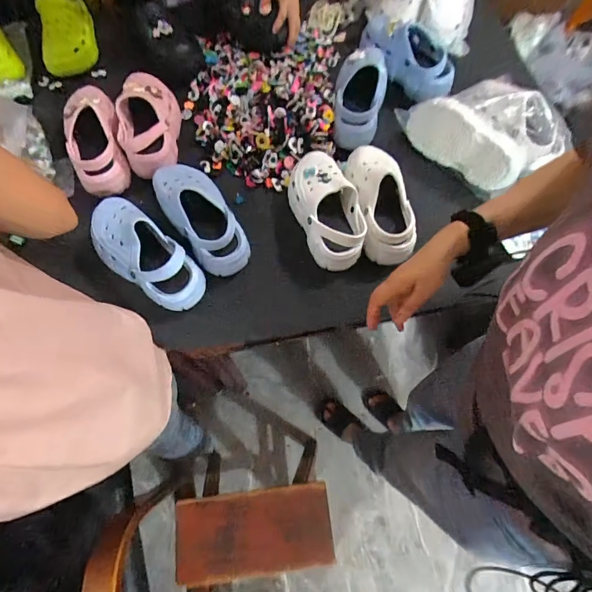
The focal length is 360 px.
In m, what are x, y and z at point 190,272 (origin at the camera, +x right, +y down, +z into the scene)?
(-0.183, -0.042, 0.629)

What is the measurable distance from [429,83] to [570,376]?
0.83 metres

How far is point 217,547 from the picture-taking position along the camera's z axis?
0.77 metres

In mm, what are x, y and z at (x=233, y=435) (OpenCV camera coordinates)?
(-222, 499, 1296)

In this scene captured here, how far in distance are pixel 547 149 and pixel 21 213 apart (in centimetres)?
88.9

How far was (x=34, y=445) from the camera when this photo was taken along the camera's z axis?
0.40 metres

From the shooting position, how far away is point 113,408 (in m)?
0.49

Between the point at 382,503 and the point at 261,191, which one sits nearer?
the point at 261,191

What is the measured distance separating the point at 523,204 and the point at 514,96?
1.426 feet

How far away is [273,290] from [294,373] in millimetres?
714

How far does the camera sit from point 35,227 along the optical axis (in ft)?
1.44

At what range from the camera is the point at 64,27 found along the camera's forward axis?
885mm

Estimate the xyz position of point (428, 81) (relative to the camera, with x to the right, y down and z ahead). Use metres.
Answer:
(0.315, -0.510, 0.861)

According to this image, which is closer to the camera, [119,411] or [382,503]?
[119,411]

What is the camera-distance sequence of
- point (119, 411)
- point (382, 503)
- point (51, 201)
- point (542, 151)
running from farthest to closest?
point (382, 503), point (542, 151), point (119, 411), point (51, 201)

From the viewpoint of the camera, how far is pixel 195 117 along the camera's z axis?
838mm

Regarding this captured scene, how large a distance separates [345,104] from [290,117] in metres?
0.13

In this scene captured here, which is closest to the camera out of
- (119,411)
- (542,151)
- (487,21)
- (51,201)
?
(51,201)

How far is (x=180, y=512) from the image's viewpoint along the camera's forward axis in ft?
2.54

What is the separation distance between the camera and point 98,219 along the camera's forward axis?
0.66m

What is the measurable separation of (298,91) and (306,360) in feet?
2.96

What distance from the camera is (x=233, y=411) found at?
1.33 metres

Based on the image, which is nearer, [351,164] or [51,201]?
[51,201]
